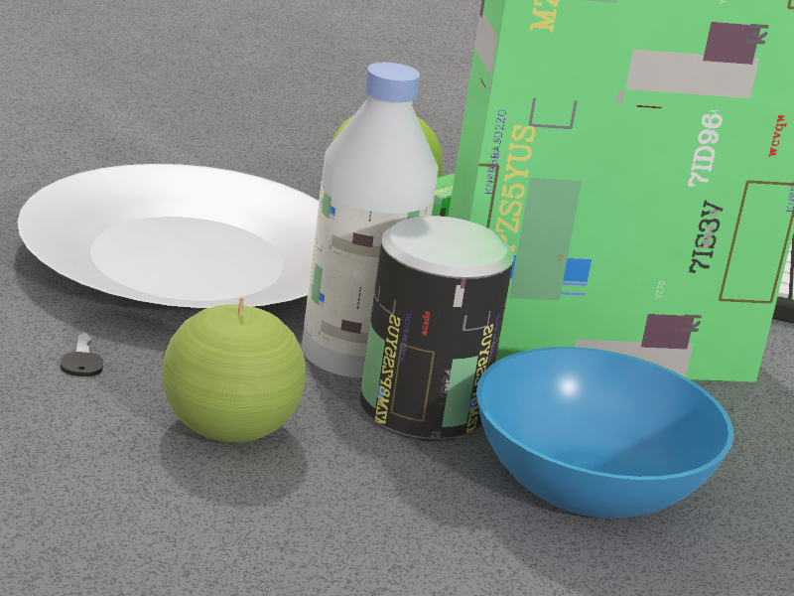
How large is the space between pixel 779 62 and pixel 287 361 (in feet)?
1.096

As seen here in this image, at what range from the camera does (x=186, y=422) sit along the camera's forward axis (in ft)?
3.142

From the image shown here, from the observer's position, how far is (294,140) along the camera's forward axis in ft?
4.558

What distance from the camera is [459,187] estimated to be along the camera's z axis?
1070 mm

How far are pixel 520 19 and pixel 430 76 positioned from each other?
1.914ft

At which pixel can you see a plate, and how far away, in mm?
[175,234], 1196 mm

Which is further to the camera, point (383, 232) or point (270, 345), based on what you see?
point (383, 232)

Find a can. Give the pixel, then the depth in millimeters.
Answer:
(434,326), 968 millimeters

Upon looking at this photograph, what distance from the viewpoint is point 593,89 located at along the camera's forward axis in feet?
3.321

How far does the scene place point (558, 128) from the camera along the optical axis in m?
1.020

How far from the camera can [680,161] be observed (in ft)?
3.418

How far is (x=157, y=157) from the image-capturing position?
1323mm

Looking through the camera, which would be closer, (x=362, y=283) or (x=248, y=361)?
(x=248, y=361)

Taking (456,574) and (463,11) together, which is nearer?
(456,574)

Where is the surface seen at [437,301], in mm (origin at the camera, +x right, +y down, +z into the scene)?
(22, 2, 961)

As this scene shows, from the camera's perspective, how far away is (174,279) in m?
1.136

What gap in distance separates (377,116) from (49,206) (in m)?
0.280

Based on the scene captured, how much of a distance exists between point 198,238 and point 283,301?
0.134 metres

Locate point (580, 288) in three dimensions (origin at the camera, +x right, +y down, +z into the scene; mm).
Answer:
(110, -6, 1071)
